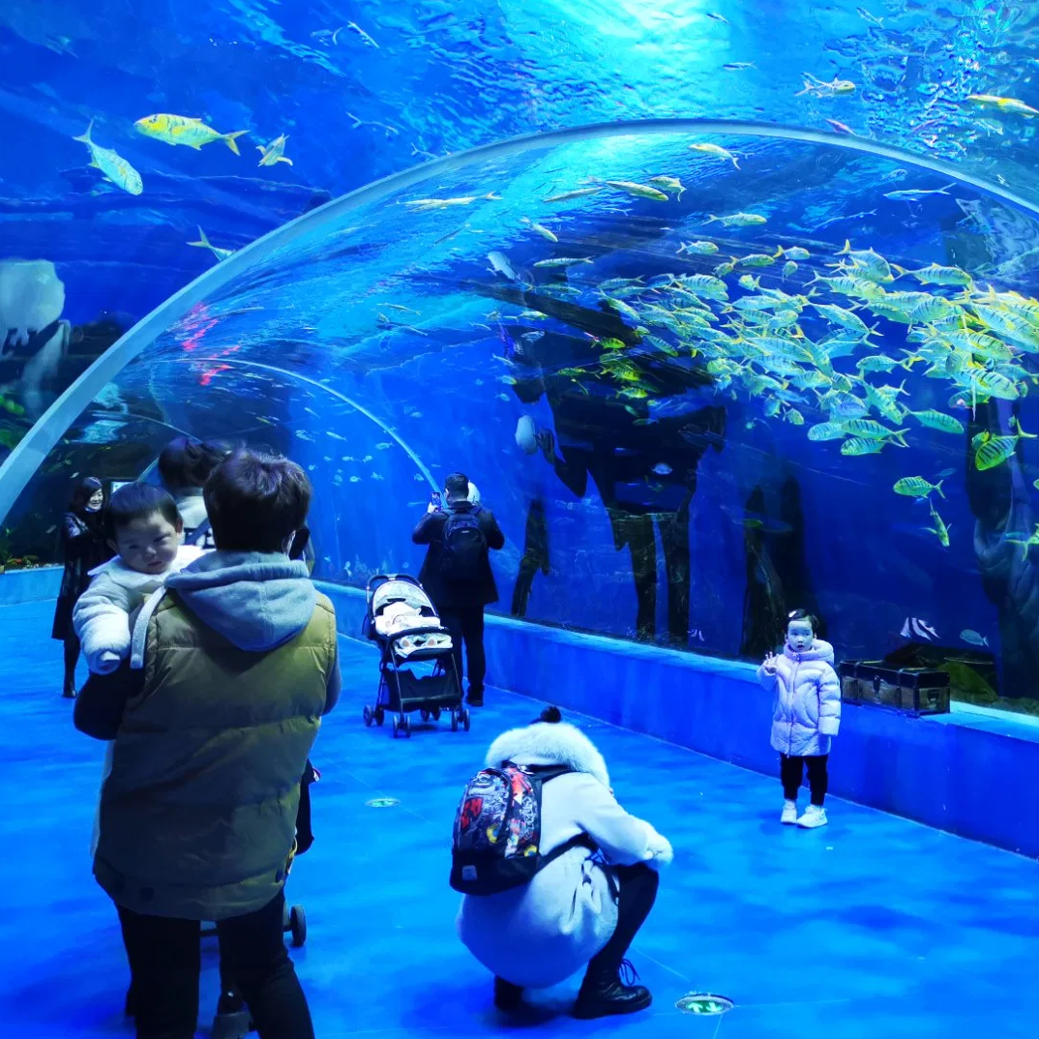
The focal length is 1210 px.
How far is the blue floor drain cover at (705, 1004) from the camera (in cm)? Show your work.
Opposite edges: (676, 1002), (734, 1006)
Real size ≈ 20.9 cm
Apparent size = √((734 − 676)² + (1006 − 1002)²) = 58 px
Distance = focal length × real size / apparent size = 1210 × 20.9 / 58 = 436.0 cm
